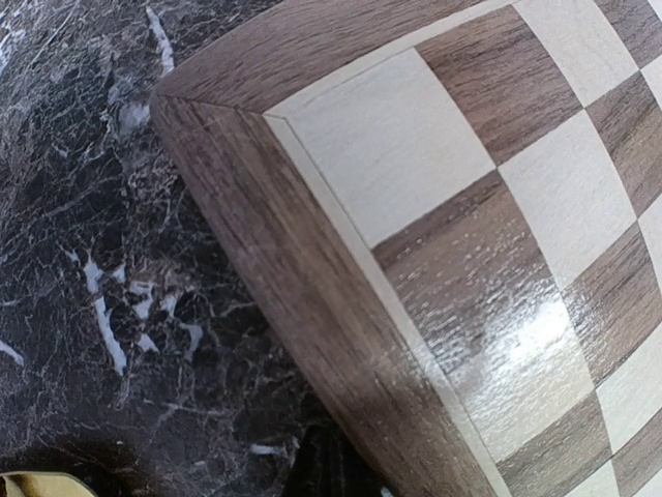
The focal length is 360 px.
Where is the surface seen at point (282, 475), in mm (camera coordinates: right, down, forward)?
(-12, 71, 96)

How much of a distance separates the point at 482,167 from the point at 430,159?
0.036ft

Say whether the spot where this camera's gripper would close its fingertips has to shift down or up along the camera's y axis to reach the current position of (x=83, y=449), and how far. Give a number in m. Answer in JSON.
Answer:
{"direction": "down", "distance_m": 0.023}

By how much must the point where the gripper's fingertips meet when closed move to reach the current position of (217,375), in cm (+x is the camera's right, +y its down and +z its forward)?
(-3.3, -1.7, 0.5)

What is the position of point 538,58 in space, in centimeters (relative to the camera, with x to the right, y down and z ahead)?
(5.0, -4.4, 6.3)

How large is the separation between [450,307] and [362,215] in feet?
0.081

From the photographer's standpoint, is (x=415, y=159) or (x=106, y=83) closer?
(x=415, y=159)

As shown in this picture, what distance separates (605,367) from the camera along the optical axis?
0.212ft

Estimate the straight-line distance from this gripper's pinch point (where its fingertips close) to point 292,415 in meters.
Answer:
0.013

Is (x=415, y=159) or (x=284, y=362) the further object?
(x=284, y=362)

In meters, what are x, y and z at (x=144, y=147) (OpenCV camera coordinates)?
(-0.056, -0.032, 0.098)

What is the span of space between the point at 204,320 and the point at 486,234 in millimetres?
78

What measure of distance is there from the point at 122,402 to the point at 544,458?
12.7 centimetres

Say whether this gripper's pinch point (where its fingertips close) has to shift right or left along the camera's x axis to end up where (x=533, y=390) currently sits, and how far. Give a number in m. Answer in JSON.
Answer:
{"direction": "right", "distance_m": 0.045}

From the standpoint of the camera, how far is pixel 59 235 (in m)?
0.100

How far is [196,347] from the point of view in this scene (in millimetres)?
98

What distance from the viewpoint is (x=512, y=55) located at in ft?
0.207

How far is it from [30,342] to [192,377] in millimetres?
74

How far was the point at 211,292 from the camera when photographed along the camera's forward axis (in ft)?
0.319

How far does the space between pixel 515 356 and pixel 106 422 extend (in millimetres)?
129

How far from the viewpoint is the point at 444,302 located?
0.215ft

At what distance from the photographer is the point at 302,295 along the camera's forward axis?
66mm

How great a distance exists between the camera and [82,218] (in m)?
0.100

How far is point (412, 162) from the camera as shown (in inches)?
2.55

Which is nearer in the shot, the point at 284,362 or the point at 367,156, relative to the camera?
the point at 367,156
